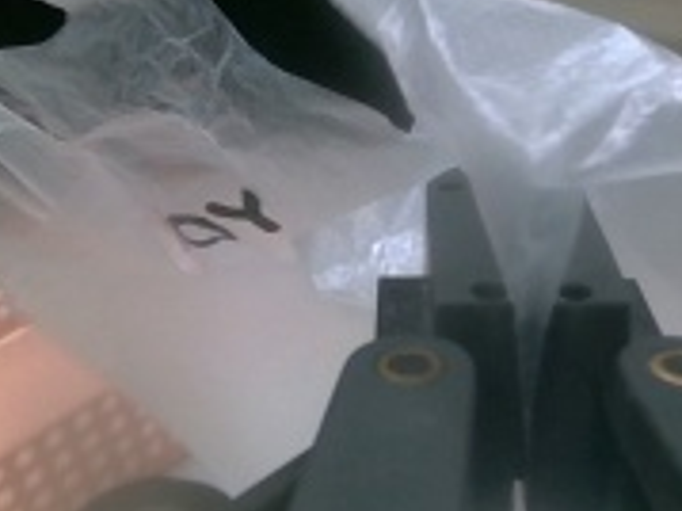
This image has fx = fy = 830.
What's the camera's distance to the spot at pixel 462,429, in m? 0.06 m.
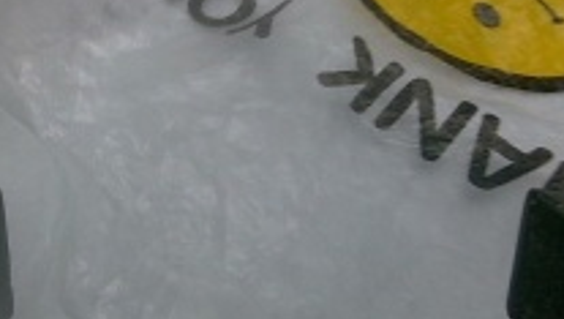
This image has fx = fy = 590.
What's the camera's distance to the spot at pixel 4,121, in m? 0.20 m.
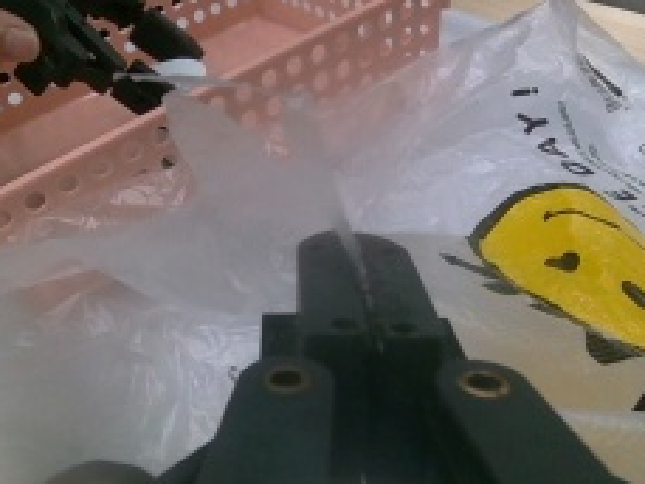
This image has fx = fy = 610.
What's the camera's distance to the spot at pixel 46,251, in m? 0.25 m.
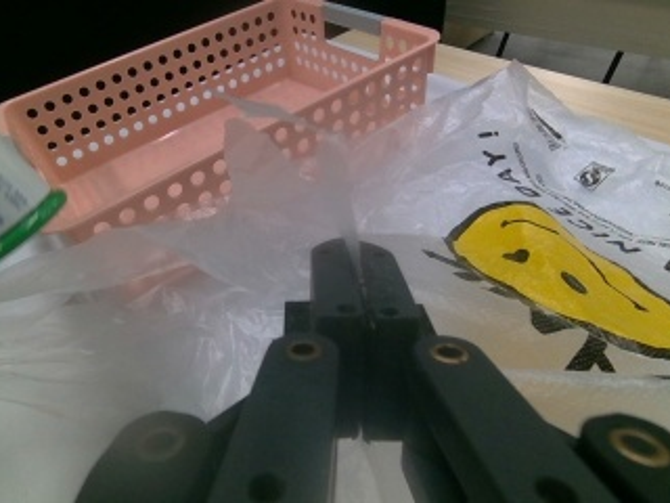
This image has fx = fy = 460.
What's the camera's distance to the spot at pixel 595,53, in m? 1.77 m.
